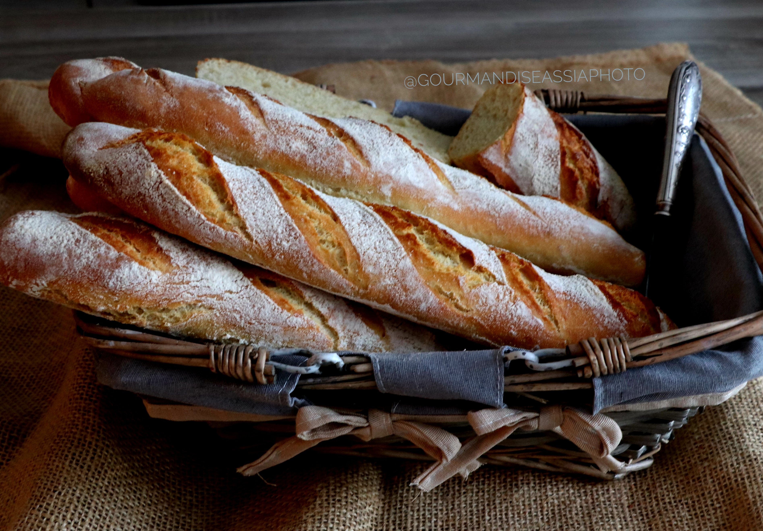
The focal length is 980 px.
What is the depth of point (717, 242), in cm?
63.1
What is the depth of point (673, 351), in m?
0.54
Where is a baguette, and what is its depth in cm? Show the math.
Position in the image: (347, 246)
Edges: (63, 149), (663, 328)
Span in pixels = sqrt((663 - 63)^2 + (328 - 149)^2) = 626 px
True span ≈ 37.8 cm
Distance from the camera = focal length * true span / span in pixels = 980 * 37.8 / 626 = 59.2 cm
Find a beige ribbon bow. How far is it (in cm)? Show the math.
Position in the image: (359, 427)
Edges: (238, 468), (458, 438)
Span in pixels = sqrt((458 - 238)^2 + (468 - 438)^2) = 222 px
True span ≈ 12.7 cm
Distance from the camera = focal length * true span / span in pixels = 980 * 12.7 / 222 = 56.1 cm
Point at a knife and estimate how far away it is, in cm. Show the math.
Position in the image: (674, 162)
Edges: (648, 294), (692, 61)
Span in pixels = sqrt((692 - 648)^2 + (294 - 61)^2) = 237 px
True span ≈ 17.0 cm
Distance from the camera = focal length * true span / span in pixels = 980 * 17.0 / 237 = 70.3 cm
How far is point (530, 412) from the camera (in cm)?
55.0
